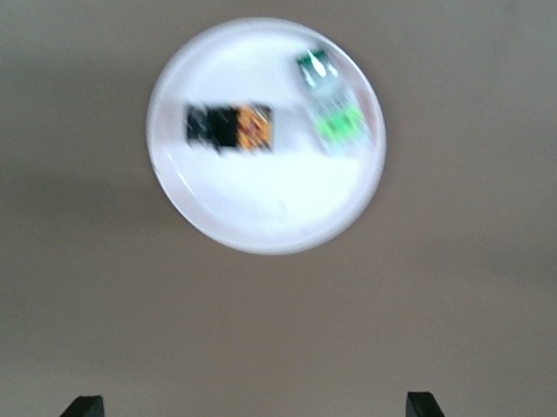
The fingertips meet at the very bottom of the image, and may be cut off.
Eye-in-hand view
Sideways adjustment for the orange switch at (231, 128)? Left by 3.6cm.
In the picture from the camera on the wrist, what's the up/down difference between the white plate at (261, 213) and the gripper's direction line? Up by 3.6cm.
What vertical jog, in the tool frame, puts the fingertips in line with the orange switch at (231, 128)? Up by 10.6cm.
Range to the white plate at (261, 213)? 44.2cm.
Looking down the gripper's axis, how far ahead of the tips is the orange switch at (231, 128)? 23.5cm.
